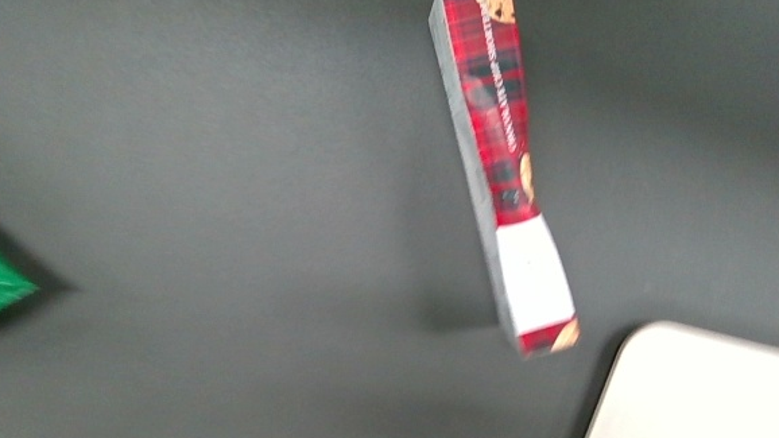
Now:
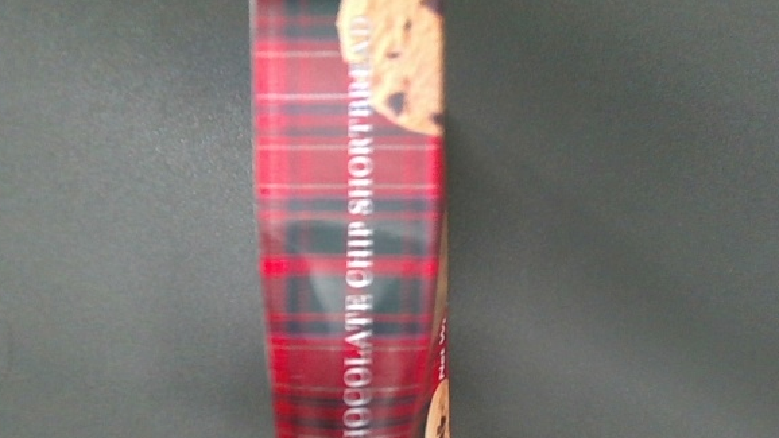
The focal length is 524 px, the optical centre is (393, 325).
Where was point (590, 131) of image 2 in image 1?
out of view
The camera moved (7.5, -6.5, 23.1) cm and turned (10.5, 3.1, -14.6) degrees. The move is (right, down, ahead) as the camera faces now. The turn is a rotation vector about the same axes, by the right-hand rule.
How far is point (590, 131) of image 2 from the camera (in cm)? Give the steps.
Match in image 1: out of view, so can't triangulate
Depth ≈ 19.6 cm
